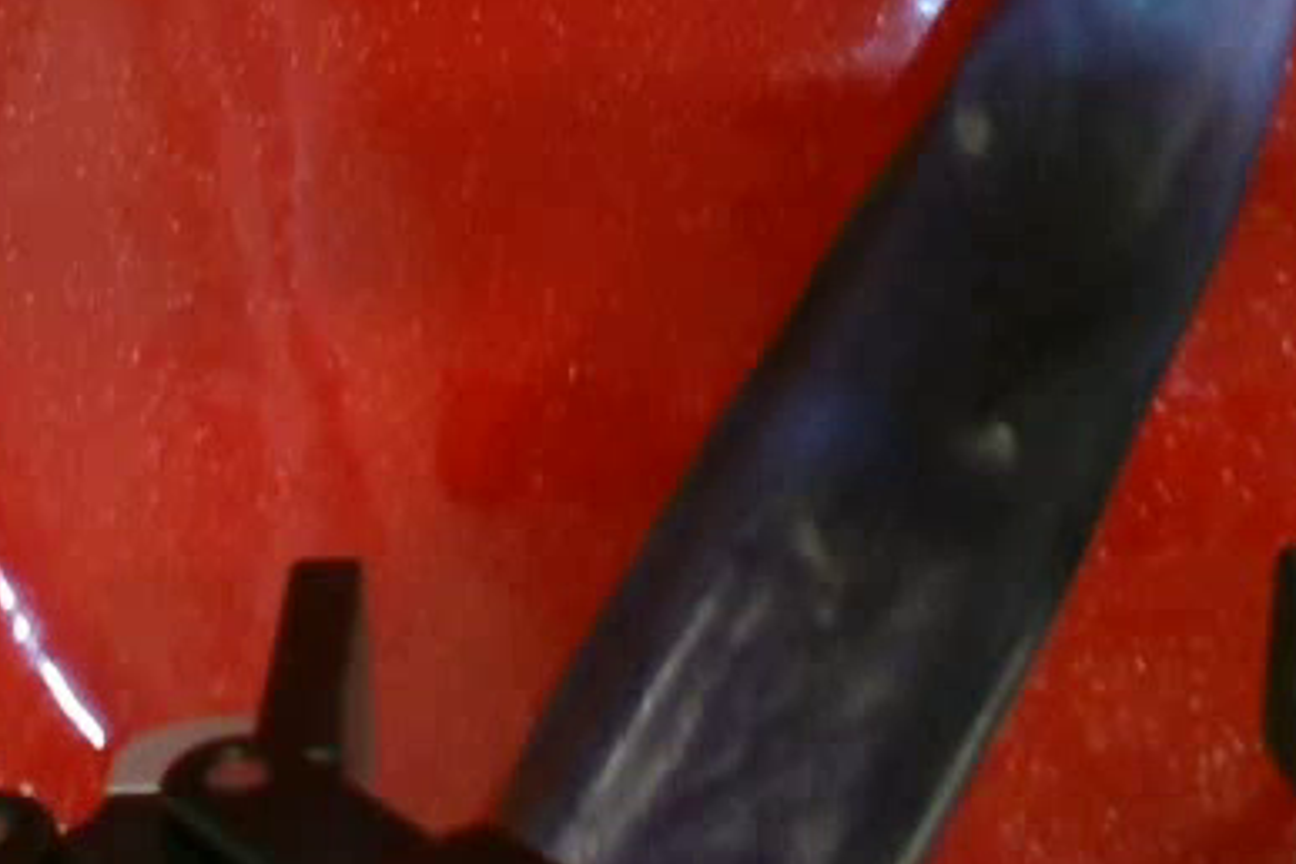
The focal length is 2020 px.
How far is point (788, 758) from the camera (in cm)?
20.8
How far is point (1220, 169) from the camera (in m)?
0.199
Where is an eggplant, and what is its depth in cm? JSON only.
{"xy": [758, 738], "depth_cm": 20.8}
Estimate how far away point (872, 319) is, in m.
0.208
